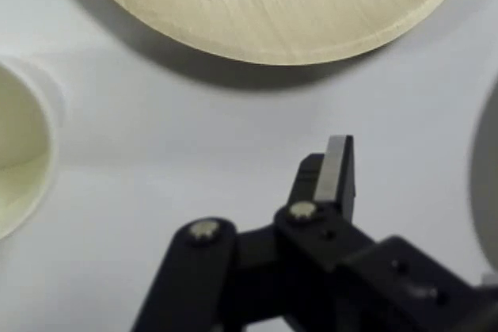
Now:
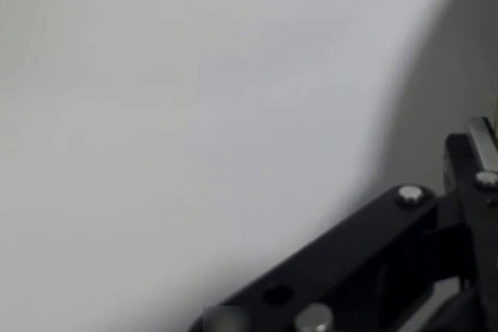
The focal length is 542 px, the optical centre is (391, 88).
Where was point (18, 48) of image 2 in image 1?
[319, 120]
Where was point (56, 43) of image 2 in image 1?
[333, 117]
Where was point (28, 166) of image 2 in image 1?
hidden
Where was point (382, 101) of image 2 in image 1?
[470, 132]
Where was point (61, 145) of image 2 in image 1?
hidden
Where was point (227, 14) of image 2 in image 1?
[400, 97]
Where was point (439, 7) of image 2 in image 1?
out of view
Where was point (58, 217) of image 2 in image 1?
hidden
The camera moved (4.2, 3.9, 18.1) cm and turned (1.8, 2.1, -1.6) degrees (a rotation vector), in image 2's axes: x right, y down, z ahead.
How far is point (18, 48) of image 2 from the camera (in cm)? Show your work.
Same point in image 1: (319, 120)
Lens distortion: small
Without the rotation = (319, 120) rotated by (-1.8, -2.1, 1.6) degrees = (297, 135)
Parallax in x = 297 − 18 = 279 px
Pixels from centre = 297 − 391 = -94 px
Depth = (focal length × move right − pixels from centre × move ahead) ÷ parallax = (542 × 4.2 − (-94) × 18.1) ÷ 279 = (2276.4 − (-1701.4)) ÷ 279 = 3977.8 ÷ 279 = 14.3 cm
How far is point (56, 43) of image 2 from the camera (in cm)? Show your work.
Same point in image 1: (333, 117)
Lens distortion: small
Without the rotation = (333, 117) rotated by (-1.8, -2.1, 1.6) degrees = (312, 132)
Parallax in x = 312 − 56 = 256 px
Pixels from centre = 312 − 391 = -79 px
Depth = (focal length × move right − pixels from centre × move ahead) ÷ parallax = (542 × 4.2 − (-79) × 18.1) ÷ 256 = (2276.4 − (-1429.9)) ÷ 256 = 3706.3 ÷ 256 = 14.5 cm
